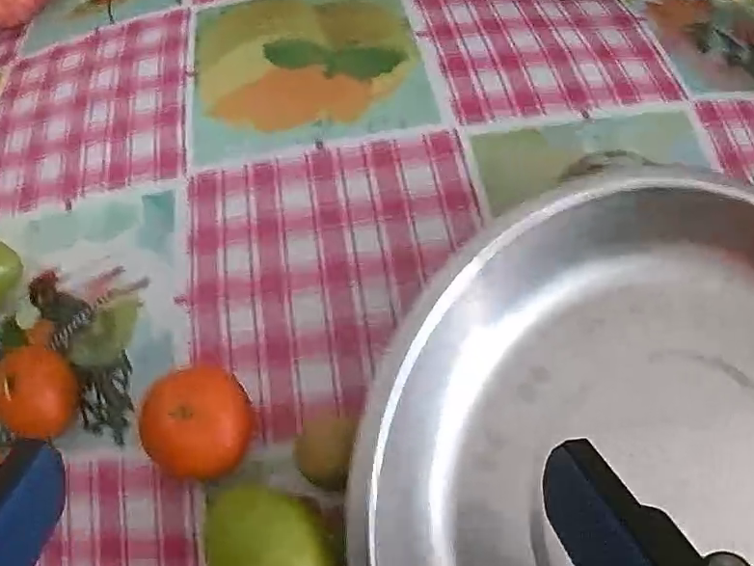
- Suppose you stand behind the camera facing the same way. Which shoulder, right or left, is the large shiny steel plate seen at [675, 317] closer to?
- right
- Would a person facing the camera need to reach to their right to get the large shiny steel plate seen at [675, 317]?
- no
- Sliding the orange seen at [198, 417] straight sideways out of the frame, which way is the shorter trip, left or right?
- left
